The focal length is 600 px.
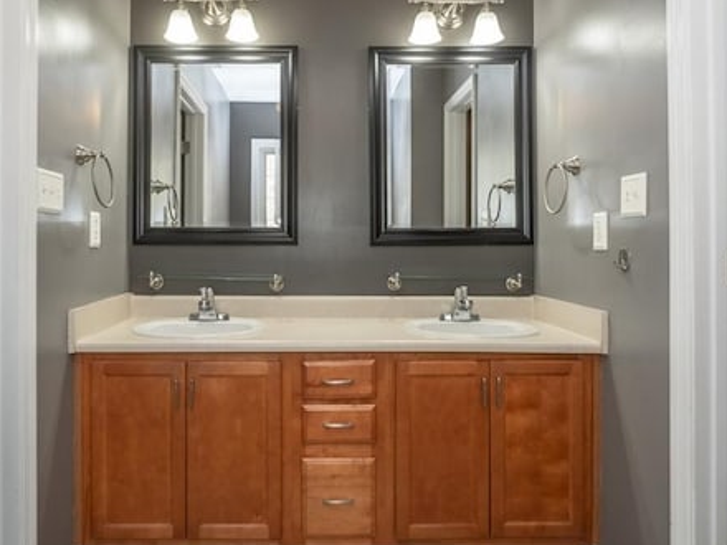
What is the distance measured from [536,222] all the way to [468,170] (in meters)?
0.36

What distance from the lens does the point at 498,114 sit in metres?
2.62

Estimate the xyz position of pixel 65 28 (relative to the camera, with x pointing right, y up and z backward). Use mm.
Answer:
(-934, 763, -1784)

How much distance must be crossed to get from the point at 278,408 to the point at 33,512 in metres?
0.77

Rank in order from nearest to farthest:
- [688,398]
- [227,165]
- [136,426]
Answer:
[688,398]
[136,426]
[227,165]

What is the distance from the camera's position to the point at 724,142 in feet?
5.19

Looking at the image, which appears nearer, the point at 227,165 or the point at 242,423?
the point at 242,423

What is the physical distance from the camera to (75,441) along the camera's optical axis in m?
1.86

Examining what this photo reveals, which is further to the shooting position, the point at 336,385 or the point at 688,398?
the point at 336,385

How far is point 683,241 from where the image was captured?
63.5 inches

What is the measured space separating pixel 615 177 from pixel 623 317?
44 cm

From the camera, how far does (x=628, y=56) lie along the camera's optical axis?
1.87 m

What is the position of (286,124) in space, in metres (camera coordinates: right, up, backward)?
(-0.33, 0.63, -2.52)

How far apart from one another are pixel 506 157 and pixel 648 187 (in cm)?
90

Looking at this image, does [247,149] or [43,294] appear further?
[247,149]

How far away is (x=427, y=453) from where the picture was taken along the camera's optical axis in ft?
6.63

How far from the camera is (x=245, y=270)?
2.52m

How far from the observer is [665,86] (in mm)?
1688

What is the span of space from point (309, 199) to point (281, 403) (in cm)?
95

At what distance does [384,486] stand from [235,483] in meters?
0.50

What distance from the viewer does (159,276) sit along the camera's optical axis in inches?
96.5

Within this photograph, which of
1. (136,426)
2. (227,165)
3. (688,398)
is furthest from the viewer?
(227,165)

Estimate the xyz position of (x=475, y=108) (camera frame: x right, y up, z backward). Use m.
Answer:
(0.47, 0.71, -2.61)
